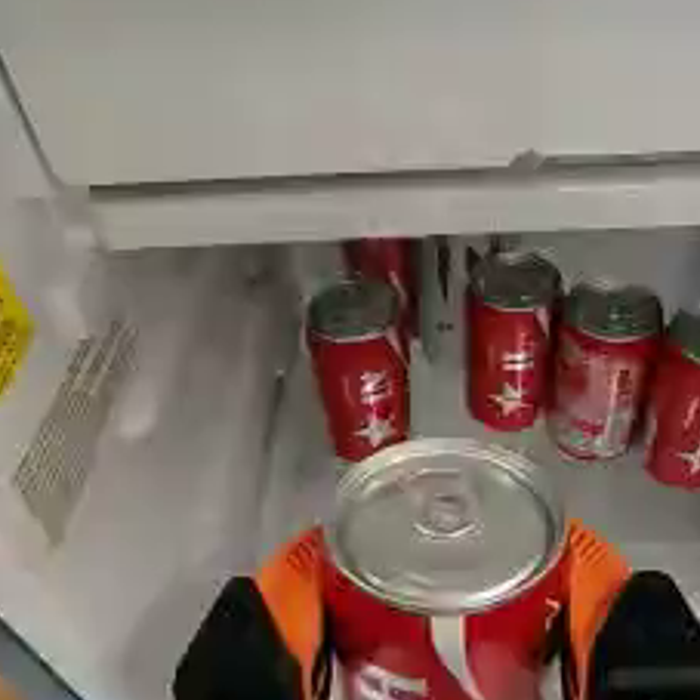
What's the z-distance of the red drink can at [612, 325] from the camera? A rough figure will do.
Answer:
It's about 0.38 metres away.
Ignore everything else; how wide is the red drink can at [612, 325]? A rough figure will do.
Answer:
Best guess: 0.05 metres.
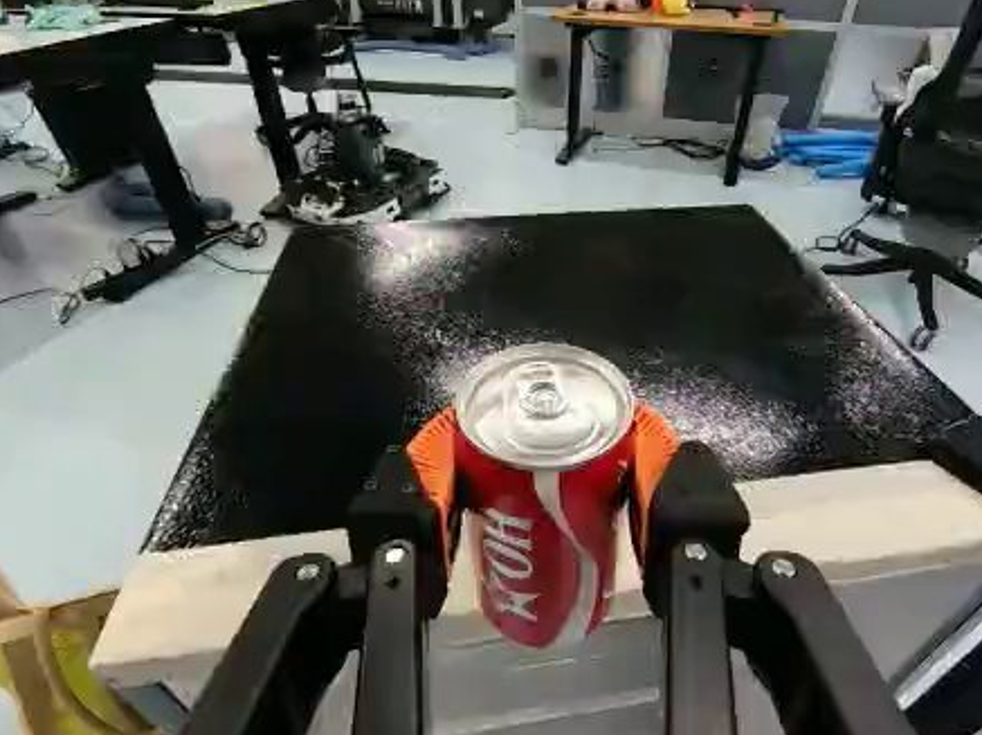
What's the z-distance of the can from the camera? A rough figure will do.
Answer:
It's about 0.16 metres away.
Ignore everything else; how wide is the can? A rough figure will do.
Answer:
Best guess: 0.05 metres.
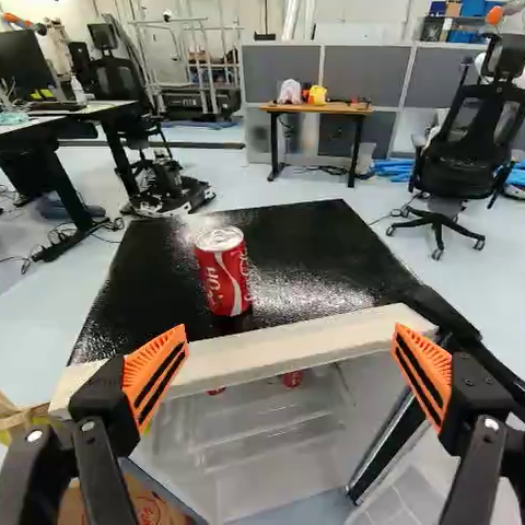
What's the z-distance of the red can at [219, 248] from the camera? A rough figure will do.
Answer:
It's about 0.28 metres away.
Ignore everything else; how wide is the red can at [219, 248]? A rough figure will do.
Answer:
Best guess: 0.05 metres.
